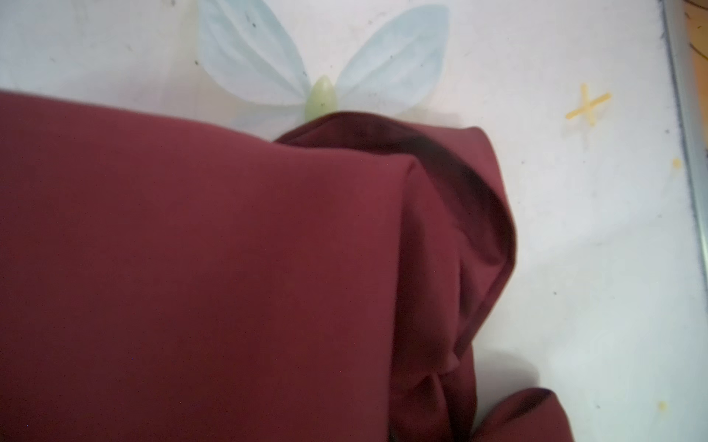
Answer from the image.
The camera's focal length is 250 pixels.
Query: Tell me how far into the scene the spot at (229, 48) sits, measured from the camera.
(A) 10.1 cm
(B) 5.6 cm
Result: A
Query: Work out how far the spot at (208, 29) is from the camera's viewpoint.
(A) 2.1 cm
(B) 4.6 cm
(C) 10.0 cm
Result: C
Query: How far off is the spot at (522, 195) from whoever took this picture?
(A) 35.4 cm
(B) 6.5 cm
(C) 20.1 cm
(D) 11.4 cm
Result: D
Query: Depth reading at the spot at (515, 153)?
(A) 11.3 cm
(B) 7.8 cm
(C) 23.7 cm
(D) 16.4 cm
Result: A
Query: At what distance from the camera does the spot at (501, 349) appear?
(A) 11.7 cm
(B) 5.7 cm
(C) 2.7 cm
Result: A
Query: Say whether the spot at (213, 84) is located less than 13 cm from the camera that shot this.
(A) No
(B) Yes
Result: B
